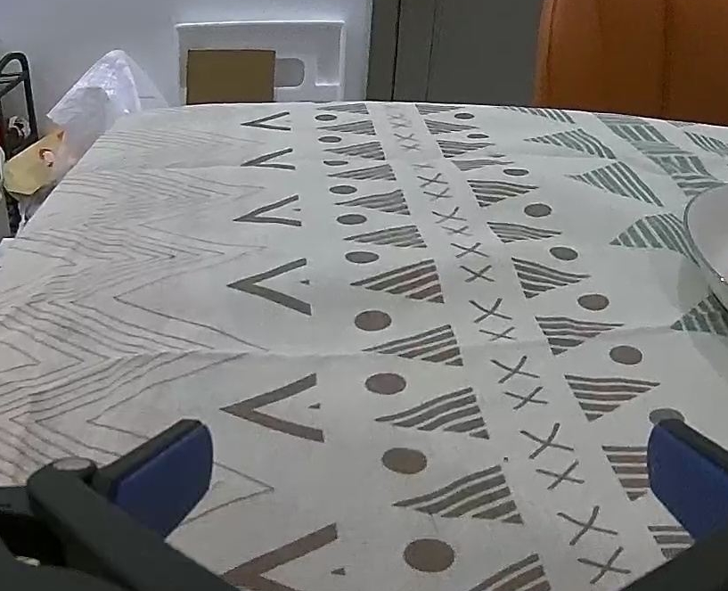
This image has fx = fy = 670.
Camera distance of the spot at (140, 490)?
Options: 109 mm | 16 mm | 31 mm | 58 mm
109 mm
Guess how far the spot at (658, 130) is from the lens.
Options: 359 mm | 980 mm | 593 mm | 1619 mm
593 mm
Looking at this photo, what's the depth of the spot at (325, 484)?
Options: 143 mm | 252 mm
252 mm
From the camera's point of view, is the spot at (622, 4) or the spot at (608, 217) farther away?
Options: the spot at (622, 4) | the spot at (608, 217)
the spot at (622, 4)
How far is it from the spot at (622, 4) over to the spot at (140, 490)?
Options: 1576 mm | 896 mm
896 mm
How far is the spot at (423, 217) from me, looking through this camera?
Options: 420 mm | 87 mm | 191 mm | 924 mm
420 mm
